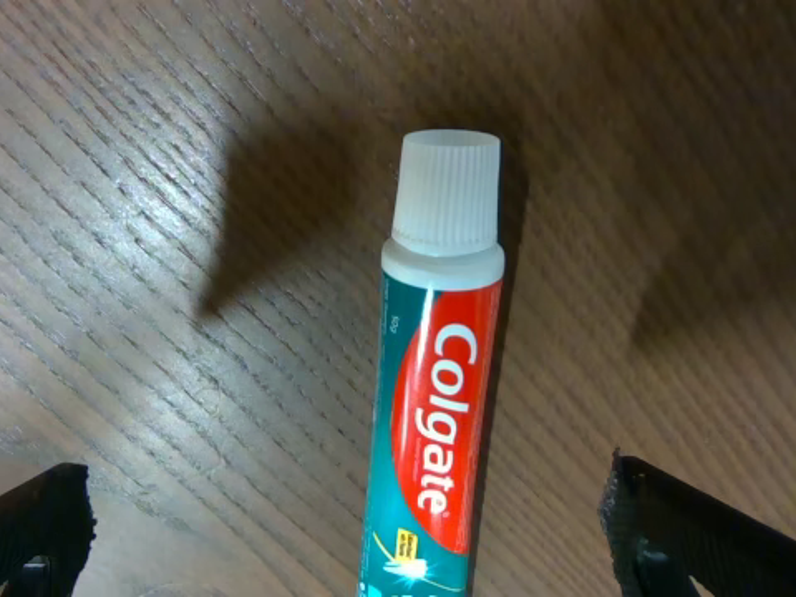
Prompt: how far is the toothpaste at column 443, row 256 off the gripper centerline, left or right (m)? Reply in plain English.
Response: 0.019 m to the right to line up with the toothpaste.

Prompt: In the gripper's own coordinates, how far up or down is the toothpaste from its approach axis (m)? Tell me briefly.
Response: Just 0.039 m up.

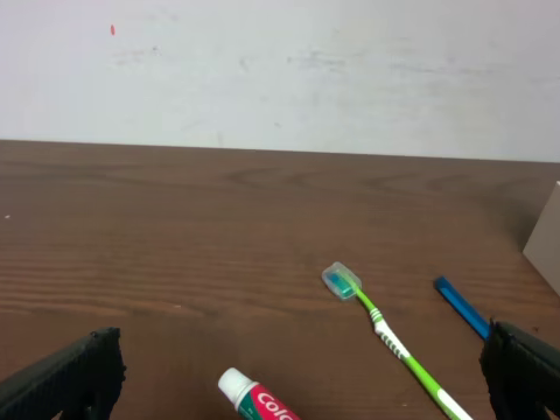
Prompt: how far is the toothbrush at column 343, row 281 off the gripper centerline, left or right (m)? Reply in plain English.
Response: 0.044 m to the right to line up with the toothbrush at column 343, row 281.

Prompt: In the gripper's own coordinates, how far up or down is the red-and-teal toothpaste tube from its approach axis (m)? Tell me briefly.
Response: Just 0.137 m down.

